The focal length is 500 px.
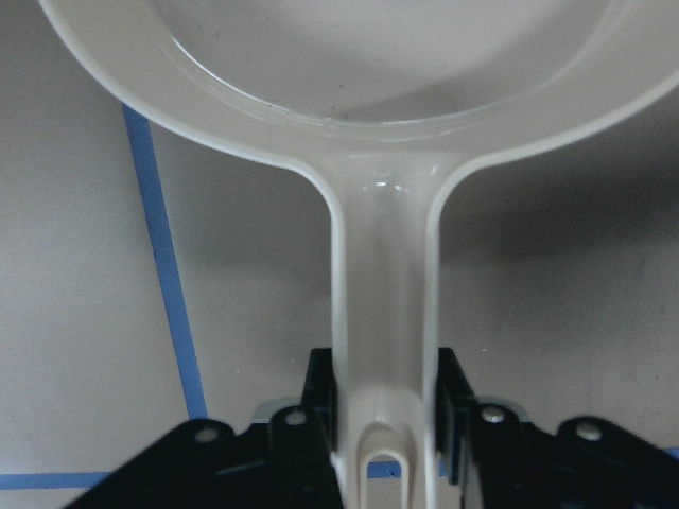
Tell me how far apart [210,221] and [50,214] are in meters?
0.070

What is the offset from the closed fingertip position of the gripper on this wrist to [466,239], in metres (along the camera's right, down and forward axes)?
(0.039, -0.045, 0.053)

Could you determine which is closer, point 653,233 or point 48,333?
point 653,233

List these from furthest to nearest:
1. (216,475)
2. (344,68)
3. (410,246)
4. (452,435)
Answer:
(344,68), (410,246), (452,435), (216,475)

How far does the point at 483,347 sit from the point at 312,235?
0.093 m

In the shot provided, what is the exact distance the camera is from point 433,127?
7.47 inches

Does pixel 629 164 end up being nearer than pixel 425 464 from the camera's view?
No

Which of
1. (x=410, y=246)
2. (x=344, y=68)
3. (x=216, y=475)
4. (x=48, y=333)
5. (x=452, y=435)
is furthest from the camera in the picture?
(x=48, y=333)

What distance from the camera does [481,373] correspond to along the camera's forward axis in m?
0.230

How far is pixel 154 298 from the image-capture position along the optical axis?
0.225 metres

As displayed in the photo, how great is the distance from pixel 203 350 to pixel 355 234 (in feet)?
0.390

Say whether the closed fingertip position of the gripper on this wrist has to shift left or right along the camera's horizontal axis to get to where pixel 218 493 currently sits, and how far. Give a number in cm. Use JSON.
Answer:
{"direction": "left", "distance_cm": 3.7}

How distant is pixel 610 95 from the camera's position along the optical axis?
15.2cm

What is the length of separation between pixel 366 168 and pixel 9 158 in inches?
6.33

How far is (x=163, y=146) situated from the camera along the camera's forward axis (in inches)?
8.08

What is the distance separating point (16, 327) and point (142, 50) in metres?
0.150

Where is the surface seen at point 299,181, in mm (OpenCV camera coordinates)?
(-20, -30, 207)

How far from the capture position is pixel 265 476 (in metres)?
0.082

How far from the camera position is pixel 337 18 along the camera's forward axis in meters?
0.183

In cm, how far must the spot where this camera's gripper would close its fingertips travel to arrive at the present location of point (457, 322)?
7.5

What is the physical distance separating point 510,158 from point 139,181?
0.496 ft

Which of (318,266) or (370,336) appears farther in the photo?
(318,266)

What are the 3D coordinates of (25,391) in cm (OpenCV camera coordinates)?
(-15.7, 6.8, 24.1)

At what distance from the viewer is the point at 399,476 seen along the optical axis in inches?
8.24

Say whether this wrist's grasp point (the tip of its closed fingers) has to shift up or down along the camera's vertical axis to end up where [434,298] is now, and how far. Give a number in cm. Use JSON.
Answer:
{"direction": "up", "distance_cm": 2.5}

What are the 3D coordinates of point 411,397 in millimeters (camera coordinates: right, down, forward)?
(19, 44, 152)

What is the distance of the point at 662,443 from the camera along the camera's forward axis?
23.7 centimetres
